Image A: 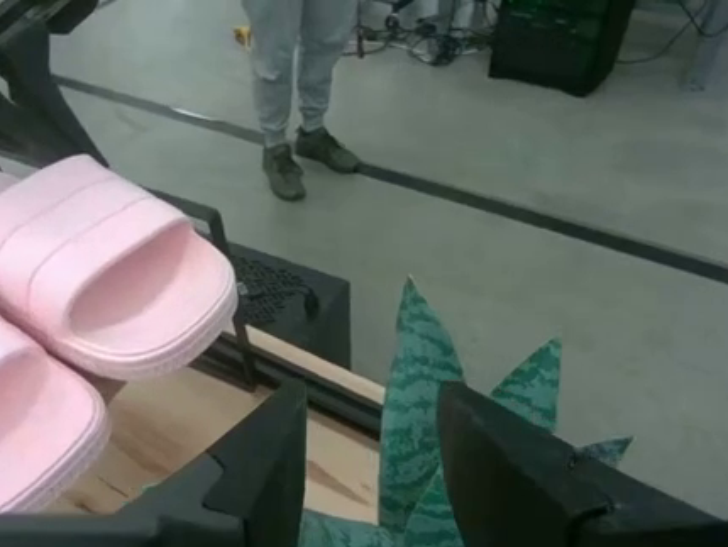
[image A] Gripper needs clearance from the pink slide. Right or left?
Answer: Right
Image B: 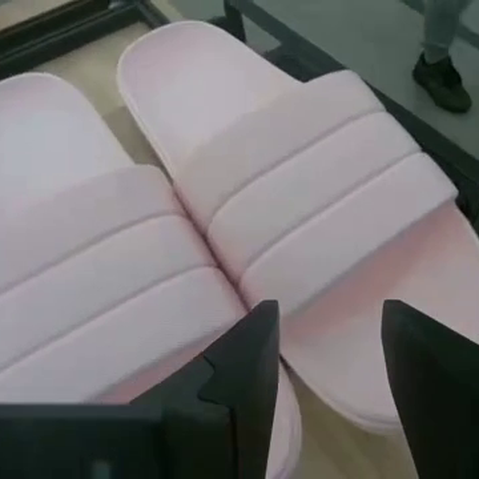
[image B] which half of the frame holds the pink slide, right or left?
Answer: Right
